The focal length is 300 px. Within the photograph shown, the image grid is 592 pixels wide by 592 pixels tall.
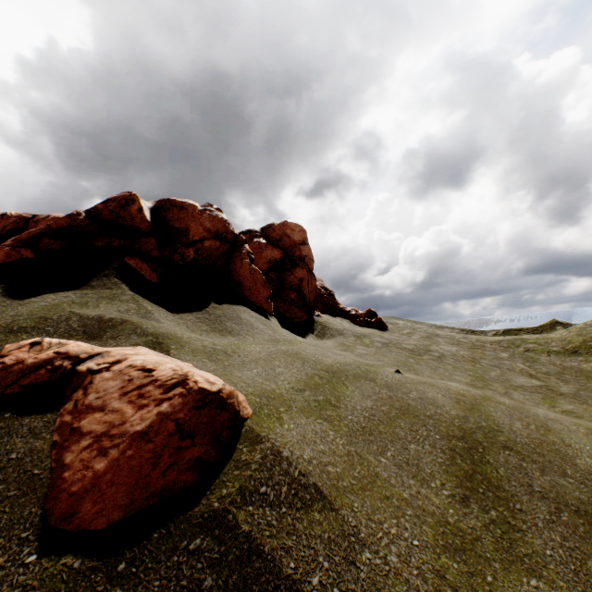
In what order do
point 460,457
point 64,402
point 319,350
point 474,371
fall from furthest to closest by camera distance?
1. point 474,371
2. point 319,350
3. point 460,457
4. point 64,402

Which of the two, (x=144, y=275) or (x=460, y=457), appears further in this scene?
(x=144, y=275)

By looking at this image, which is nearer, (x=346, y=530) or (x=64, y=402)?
(x=346, y=530)

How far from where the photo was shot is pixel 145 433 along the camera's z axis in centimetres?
391

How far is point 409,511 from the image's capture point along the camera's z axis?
443 centimetres

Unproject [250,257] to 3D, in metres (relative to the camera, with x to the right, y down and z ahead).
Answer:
(-2.50, -2.10, 16.17)

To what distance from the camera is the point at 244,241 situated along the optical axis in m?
16.4

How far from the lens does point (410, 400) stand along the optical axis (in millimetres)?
7723

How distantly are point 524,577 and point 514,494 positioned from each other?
5.91 ft

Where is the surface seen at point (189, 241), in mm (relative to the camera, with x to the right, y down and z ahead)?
(-4983, -2524, 13805)

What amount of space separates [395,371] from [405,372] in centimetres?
303

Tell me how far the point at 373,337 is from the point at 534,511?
48.0ft

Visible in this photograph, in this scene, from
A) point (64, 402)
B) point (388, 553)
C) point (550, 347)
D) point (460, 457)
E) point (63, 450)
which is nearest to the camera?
point (388, 553)

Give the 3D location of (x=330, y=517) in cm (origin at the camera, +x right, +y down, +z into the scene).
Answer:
(43, 275, 368)

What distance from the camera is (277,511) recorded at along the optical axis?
140 inches

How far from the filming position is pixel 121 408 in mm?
4328

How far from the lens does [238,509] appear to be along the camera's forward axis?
3453 mm

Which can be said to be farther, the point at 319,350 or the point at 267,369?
the point at 319,350

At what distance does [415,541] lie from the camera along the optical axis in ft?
12.9

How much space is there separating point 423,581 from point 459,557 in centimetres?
98

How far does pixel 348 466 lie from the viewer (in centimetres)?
479

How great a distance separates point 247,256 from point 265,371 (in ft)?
31.7

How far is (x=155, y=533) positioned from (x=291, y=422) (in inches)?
100
